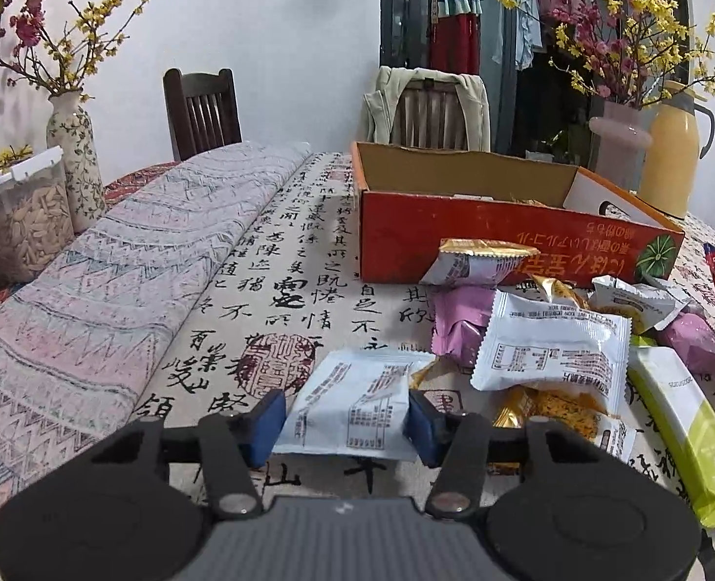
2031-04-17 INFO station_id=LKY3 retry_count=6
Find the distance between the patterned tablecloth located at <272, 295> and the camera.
Seen from the camera, the patterned tablecloth located at <272, 295> lies at a depth of 257 mm.
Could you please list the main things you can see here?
Wrapped packets, box, flowers, vases, pitcher, chairs, tablecloth
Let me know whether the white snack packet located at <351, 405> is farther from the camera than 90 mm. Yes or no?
yes
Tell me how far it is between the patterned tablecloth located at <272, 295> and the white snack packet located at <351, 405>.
The white snack packet located at <351, 405> lies at a distance from the patterned tablecloth located at <272, 295> of about 144 mm.
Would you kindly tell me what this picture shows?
A gripper holds a small white packet over a table covered with a cloth printed with writing, with more wrapped packets, a box and flowers around it.
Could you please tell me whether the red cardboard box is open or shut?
The red cardboard box is open at the top.
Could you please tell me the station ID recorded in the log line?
The station ID is LKY3.
